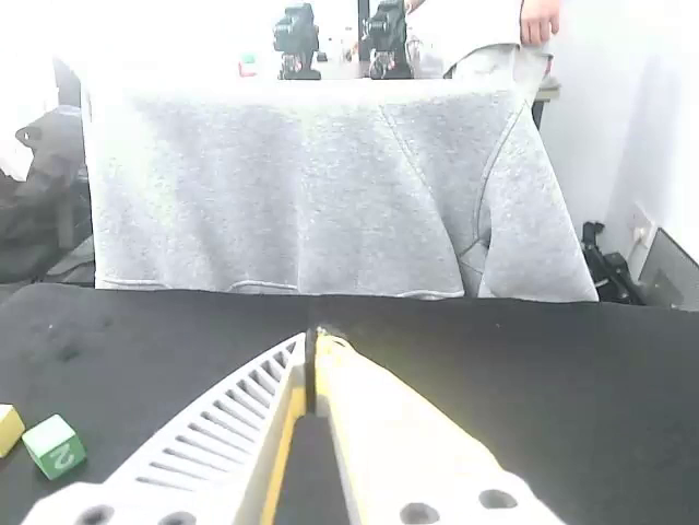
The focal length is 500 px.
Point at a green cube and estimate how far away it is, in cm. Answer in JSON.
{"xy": [54, 446], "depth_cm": 34.2}
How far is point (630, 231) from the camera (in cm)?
154.8
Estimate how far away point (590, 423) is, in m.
0.394
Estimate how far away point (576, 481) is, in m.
0.353
